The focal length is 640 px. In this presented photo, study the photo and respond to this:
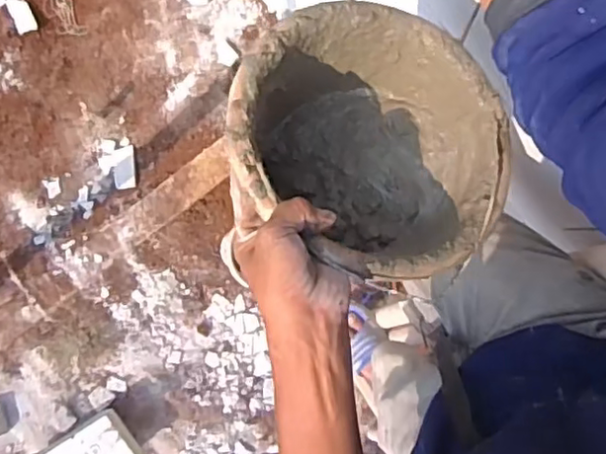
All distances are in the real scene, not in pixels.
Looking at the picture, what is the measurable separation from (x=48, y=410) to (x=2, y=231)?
0.67 m

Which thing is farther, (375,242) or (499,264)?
(499,264)

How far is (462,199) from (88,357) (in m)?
1.99

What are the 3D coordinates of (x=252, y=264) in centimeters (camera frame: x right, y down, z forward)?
(-3.8, 2.8, 48.0)

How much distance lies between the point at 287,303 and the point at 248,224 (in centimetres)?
8.1

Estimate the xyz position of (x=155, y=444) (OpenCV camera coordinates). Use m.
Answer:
(-0.536, 0.794, 2.338)

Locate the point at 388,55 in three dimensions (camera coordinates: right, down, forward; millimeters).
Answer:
(82, -165, 609)

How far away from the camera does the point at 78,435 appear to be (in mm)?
2149

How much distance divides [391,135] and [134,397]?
1.90 meters

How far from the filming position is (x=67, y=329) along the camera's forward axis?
227.1cm

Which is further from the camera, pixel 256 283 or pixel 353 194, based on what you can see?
pixel 353 194

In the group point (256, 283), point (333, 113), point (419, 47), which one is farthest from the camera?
point (333, 113)

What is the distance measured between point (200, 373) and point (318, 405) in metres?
1.93

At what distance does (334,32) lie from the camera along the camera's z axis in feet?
1.89

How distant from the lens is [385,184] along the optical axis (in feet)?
2.07

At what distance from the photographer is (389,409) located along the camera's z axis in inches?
30.03

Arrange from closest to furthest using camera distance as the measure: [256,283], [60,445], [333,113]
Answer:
[256,283] < [333,113] < [60,445]

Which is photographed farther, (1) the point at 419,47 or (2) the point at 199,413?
(2) the point at 199,413

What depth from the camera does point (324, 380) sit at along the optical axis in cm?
46.8

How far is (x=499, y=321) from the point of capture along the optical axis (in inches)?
27.10

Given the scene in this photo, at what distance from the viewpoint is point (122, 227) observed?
222.3 centimetres

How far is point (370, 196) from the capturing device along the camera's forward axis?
0.63 metres

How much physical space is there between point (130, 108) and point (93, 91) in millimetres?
148
